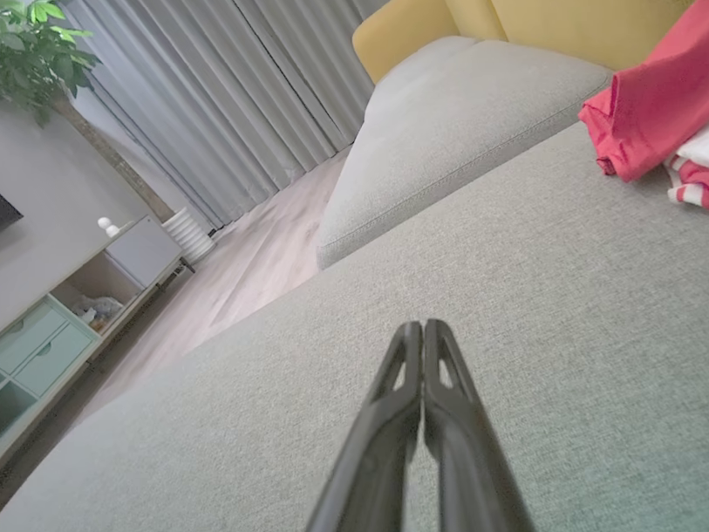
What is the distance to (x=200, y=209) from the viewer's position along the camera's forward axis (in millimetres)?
4141

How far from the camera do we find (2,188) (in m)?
2.690

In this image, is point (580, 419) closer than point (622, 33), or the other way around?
point (580, 419)

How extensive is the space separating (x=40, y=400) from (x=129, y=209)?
1745mm

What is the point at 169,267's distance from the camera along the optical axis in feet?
9.813

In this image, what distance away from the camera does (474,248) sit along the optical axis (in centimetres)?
29.2

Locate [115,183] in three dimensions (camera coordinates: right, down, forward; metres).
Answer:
(-1.706, -0.586, 3.413)

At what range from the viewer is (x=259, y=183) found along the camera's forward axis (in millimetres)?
3961

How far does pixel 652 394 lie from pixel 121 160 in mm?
3687

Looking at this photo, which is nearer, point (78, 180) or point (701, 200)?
point (701, 200)

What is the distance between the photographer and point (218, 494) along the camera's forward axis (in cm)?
25.6

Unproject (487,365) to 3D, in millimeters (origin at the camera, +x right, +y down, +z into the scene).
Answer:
(65, 49, 201)

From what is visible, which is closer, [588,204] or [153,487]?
[588,204]

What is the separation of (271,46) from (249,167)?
964mm

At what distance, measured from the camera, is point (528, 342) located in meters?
0.196

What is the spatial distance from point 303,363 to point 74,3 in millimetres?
4230

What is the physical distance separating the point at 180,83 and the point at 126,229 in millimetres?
1448

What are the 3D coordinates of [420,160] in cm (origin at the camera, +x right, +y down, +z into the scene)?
(10.4, -16.3, 67.3)

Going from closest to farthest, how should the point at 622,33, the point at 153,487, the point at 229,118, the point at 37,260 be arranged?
the point at 153,487
the point at 622,33
the point at 37,260
the point at 229,118

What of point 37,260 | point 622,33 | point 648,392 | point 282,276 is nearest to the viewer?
point 648,392

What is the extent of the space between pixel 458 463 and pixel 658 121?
0.799 feet

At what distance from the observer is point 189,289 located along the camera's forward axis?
2.801 m

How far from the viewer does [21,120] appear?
301.6cm
